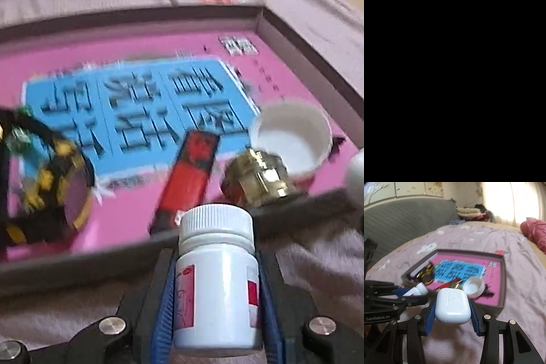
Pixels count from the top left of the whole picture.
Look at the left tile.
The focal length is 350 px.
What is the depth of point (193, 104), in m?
0.249
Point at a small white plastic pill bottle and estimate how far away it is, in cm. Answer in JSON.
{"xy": [217, 284], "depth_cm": 9.5}
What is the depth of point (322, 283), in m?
0.183
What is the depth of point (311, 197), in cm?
17.1
